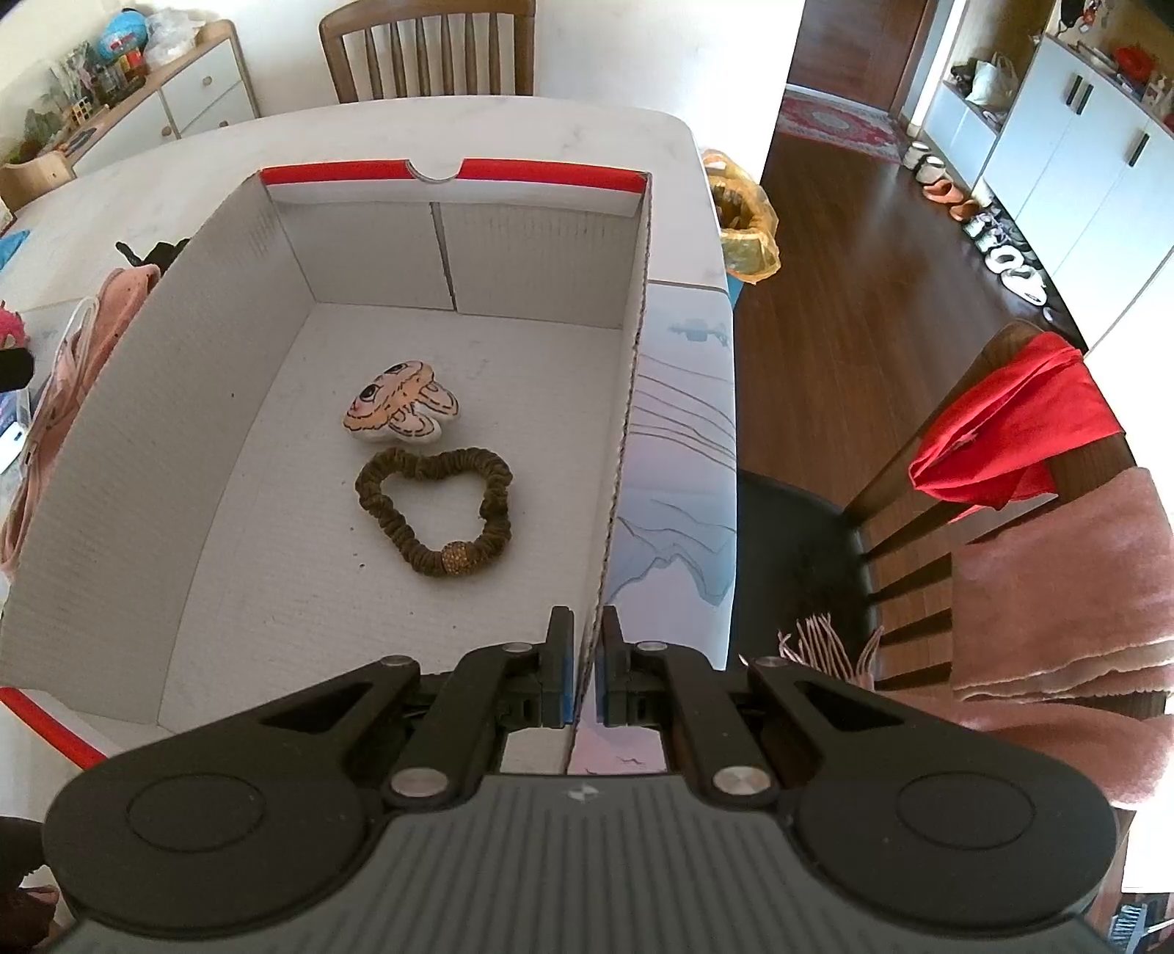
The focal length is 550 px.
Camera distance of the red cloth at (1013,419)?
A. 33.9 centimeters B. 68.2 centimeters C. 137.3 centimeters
A
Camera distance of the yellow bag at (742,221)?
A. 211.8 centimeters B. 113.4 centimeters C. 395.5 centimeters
B
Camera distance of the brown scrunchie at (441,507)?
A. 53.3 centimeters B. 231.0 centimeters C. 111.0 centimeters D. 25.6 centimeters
D
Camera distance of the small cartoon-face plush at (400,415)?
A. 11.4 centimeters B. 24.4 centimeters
B
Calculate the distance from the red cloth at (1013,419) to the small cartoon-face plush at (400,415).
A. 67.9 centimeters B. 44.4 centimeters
B
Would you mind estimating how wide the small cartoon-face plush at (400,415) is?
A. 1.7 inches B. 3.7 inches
A
